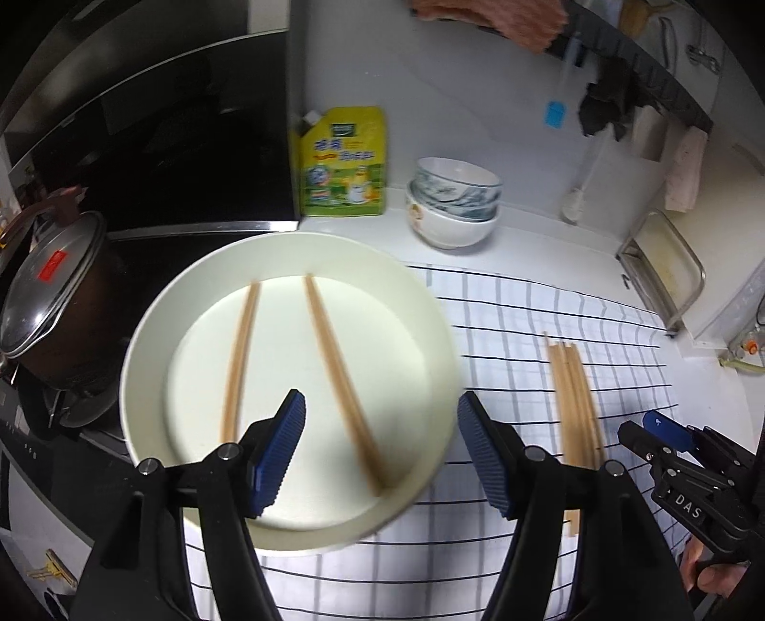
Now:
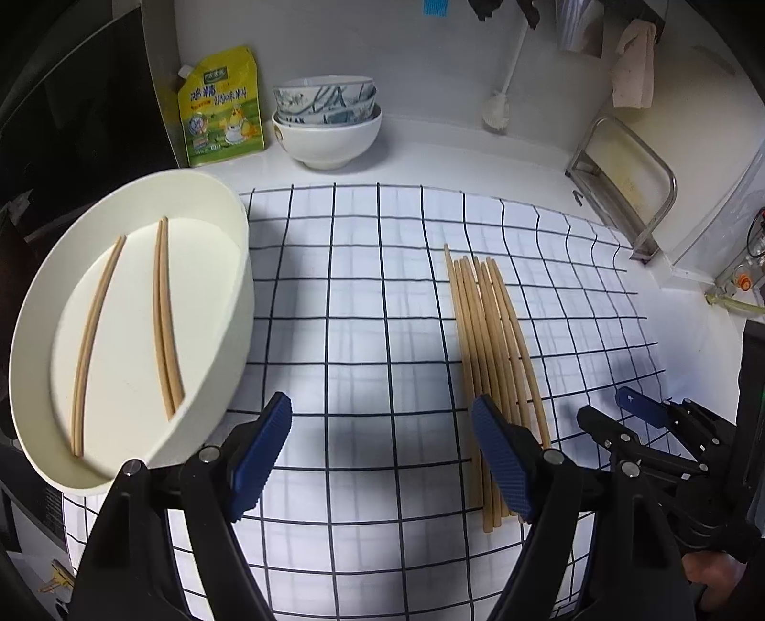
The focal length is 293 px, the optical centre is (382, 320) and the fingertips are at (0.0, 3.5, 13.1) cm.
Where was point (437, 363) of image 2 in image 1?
[544, 423]
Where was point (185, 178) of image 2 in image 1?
[345, 245]
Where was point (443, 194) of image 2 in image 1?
[543, 288]
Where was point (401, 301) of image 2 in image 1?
[519, 377]
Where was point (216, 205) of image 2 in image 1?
[380, 277]
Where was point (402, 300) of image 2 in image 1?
[520, 376]
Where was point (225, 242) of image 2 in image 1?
[387, 314]
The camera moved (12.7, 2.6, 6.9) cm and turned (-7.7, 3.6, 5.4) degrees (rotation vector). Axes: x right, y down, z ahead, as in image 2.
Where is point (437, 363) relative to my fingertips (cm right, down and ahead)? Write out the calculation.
Same point in image 1: (544, 423)
Lens distortion: too large to triangulate
Estimated depth ≈ 22.5 cm
Right of the camera ≈ 4.4 cm
Down from the camera ≈ 3.4 cm
From the fingertips = (right, down, depth) - fingertips = (4.4, 3.4, 22.5) - (0.0, 3.5, 13.1) = (4.4, -0.1, 9.4) cm
If I closed now, would that point be between the fingertips? no
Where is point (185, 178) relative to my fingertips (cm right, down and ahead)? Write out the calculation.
Same point in image 1: (345, 245)
Lens distortion: too large to triangulate
Estimated depth ≈ 20.6 cm
Right of the camera ≈ -18.5 cm
Down from the camera ≈ -13.3 cm
From the fingertips = (right, down, depth) - fingertips = (-18.5, -13.3, 20.6) - (0.0, 3.5, 13.1) = (-18.5, -16.8, 7.5) cm
If I closed now, would that point be between the fingertips? no
